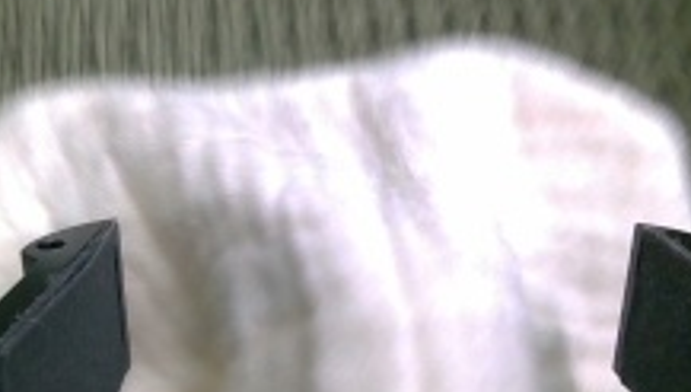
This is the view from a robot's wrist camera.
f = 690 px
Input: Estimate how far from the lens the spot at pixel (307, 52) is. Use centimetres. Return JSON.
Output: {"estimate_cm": 18.2}
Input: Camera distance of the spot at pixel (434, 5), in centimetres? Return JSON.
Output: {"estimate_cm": 19.3}
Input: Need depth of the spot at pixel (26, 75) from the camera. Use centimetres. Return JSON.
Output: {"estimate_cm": 16.9}
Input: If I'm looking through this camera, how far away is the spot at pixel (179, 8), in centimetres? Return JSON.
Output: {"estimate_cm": 18.2}
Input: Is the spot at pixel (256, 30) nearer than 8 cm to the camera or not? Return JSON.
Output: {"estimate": false}
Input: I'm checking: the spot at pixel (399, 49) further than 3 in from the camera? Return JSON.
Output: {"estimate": true}
